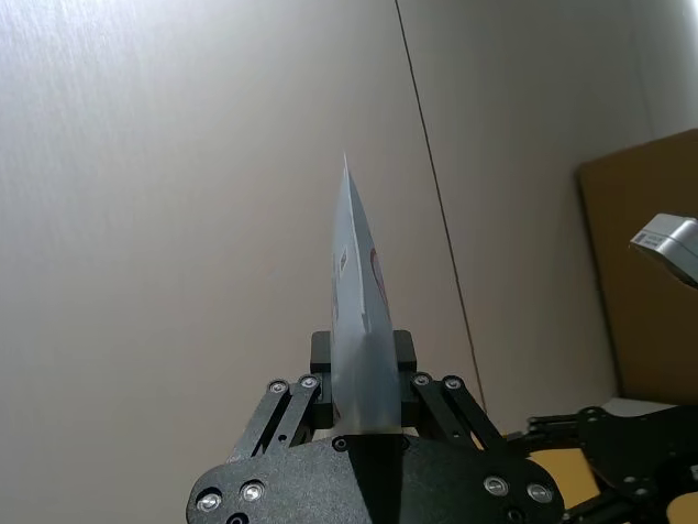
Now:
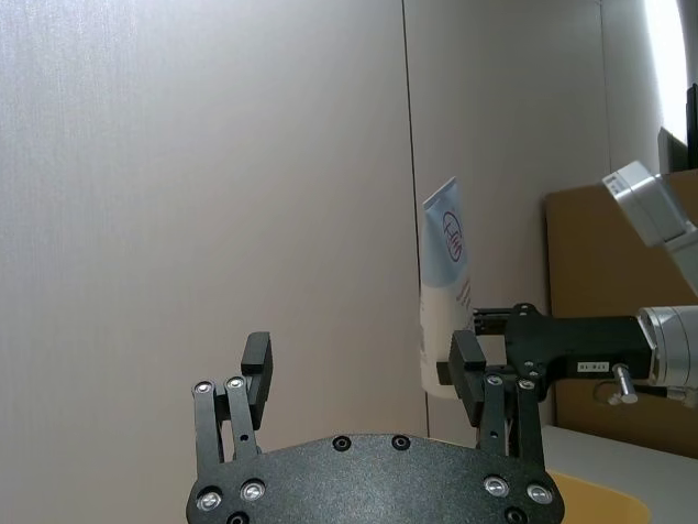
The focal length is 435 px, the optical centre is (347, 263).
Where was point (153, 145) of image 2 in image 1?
[188, 216]
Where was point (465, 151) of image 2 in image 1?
[485, 143]
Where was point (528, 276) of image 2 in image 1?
[571, 253]
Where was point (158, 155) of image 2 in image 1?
[194, 224]
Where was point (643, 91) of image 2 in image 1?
[677, 24]
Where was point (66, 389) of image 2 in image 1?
[153, 447]
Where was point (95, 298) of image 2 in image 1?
[163, 364]
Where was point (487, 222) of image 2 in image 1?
[519, 209]
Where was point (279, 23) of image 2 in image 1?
[282, 69]
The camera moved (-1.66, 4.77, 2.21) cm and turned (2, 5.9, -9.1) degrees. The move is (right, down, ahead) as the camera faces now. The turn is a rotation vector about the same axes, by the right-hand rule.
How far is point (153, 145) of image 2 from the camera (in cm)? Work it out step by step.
Match in image 1: (188, 216)
Lens distortion: small
Corrected for the turn = (188, 216) rotated by (-2, -5.9, 9.1) degrees = (145, 200)
Disparity in y = 200 − 145 = 55 px
Pixels from centre = 200 − 263 = -63 px
Depth = (focal length × move down − pixels from centre × move ahead) / disparity = (435 × 4.77 − (-63) × 2.21) / 55 = (2074.95 − (-139.23)) / 55 = 2214.18 / 55 = 40.3 cm
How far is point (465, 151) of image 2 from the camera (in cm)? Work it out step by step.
Match in image 1: (485, 143)
Lens distortion: small
Corrected for the turn = (485, 143) rotated by (-2, -5.9, 9.1) degrees = (452, 181)
Disparity in y = 181 − 151 = 30 px
Pixels from centre = 181 − 263 = -82 px
Depth = (focal length × move down − pixels from centre × move ahead) / disparity = (435 × 4.77 − (-82) × 2.21) / 30 = (2074.95 − (-181.22)) / 30 = 2256.17 / 30 = 75.2 cm
